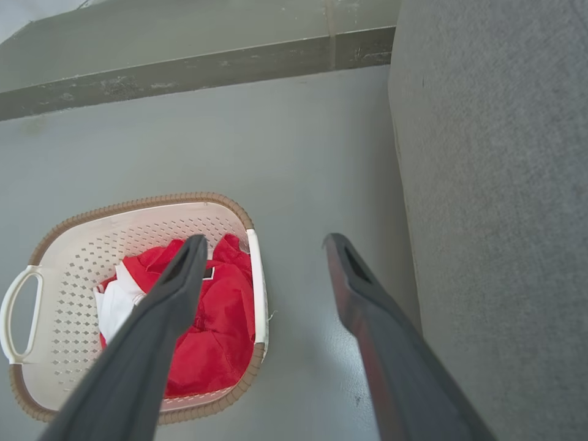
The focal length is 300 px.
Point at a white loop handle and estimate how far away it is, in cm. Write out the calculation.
Position in the image: (16, 357)
Edges: (10, 363), (26, 267)
Size in the image = √((26 - 10)² + (363 - 267)²) = 97 px
Physical size ≈ 10.6 cm
Depth = focal length × physical size / size in the image = 300 × 10.6 / 97 = 32.8 cm
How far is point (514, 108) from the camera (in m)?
0.16
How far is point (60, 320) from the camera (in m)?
0.38
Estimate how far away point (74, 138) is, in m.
0.64
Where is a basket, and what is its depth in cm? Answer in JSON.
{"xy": [114, 231], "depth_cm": 39.2}
